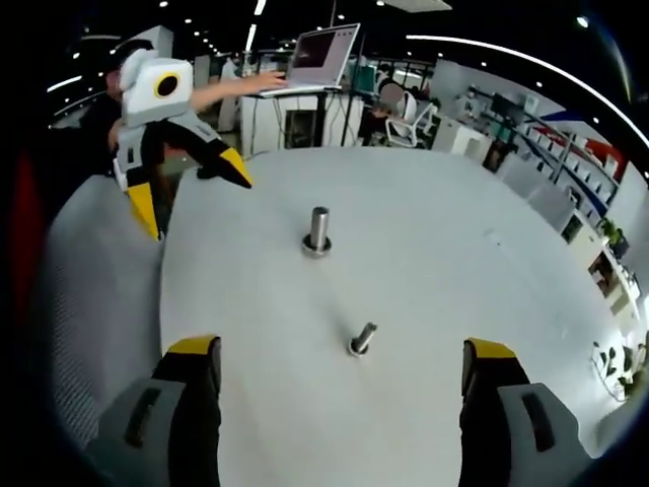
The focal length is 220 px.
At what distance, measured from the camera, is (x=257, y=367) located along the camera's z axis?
0.170 m

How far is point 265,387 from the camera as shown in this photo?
15.9 centimetres

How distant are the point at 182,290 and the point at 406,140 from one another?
93.56 inches

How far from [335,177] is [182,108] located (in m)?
0.335

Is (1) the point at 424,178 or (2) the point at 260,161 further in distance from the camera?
(1) the point at 424,178

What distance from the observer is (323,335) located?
0.673 ft

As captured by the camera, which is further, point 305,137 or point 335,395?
point 305,137

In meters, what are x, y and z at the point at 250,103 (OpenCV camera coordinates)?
(-0.726, -1.257, 1.470)

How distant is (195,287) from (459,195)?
601 millimetres

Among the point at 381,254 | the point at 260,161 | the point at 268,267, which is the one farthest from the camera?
the point at 260,161

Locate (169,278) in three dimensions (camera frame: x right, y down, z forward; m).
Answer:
(-0.212, 0.040, 0.217)

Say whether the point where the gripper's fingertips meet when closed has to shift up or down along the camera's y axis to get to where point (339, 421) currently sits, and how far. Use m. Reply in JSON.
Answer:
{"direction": "down", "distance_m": 0.092}

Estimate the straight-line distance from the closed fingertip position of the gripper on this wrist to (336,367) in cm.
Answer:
7.7

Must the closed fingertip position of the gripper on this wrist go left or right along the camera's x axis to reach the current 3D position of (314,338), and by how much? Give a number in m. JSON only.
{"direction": "left", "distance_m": 0.023}

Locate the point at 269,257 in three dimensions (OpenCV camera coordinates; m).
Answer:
(-0.083, 0.012, 0.267)

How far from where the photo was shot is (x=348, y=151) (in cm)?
56.5

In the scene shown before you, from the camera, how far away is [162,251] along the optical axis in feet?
0.828

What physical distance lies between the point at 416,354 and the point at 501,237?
1.236ft

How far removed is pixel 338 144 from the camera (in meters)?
1.971

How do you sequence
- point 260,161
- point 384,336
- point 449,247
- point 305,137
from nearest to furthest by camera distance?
point 384,336, point 449,247, point 260,161, point 305,137

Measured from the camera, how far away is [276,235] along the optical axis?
296 mm

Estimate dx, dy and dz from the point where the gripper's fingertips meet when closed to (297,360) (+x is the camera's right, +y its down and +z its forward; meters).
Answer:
(-0.039, 0.045, 0.057)

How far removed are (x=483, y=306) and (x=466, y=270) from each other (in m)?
0.069

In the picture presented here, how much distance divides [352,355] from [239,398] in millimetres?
117

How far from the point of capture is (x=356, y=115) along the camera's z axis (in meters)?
1.800

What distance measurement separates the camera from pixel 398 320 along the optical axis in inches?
8.93
